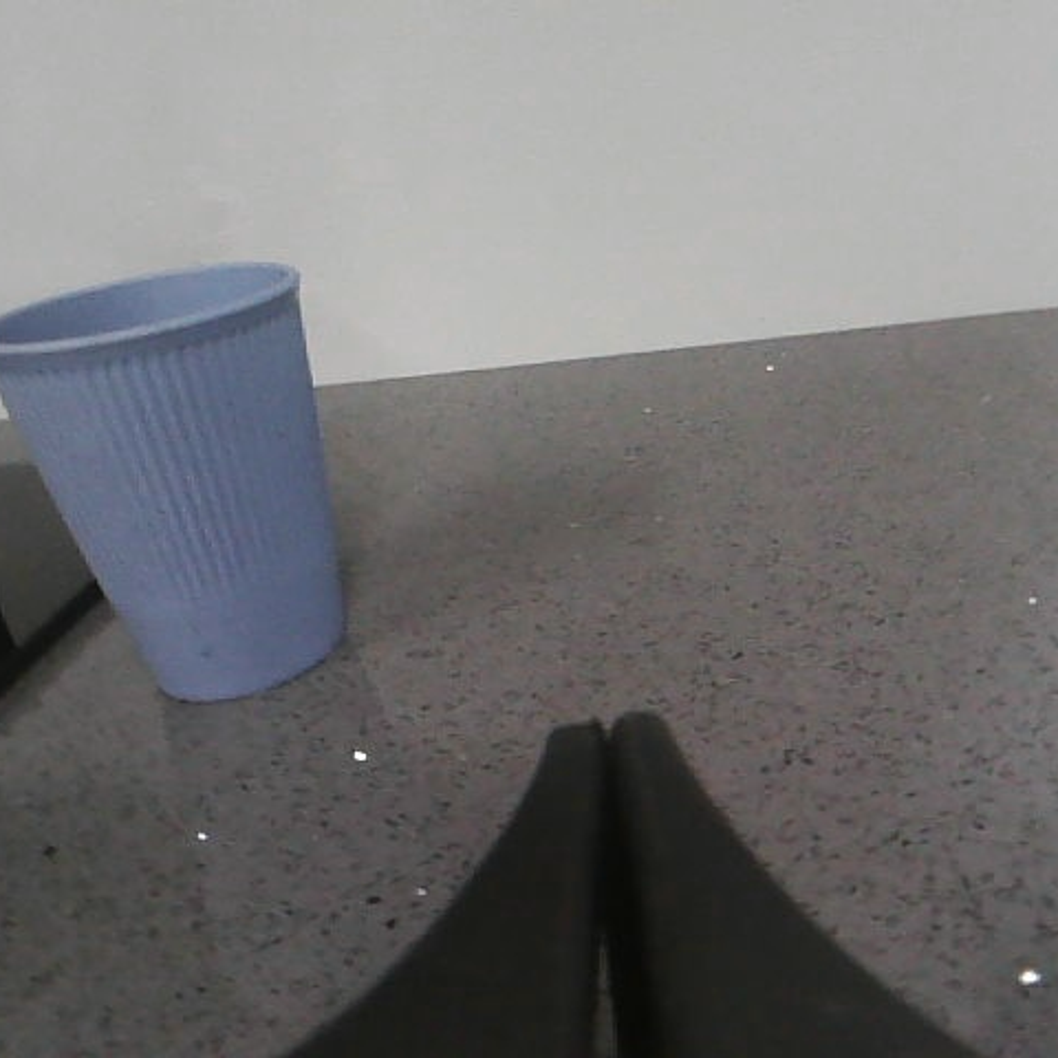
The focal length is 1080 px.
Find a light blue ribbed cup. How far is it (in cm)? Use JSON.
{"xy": [157, 391], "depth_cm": 26.0}
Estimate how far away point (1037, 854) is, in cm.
21.1
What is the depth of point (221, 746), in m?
0.286
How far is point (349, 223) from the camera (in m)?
0.552
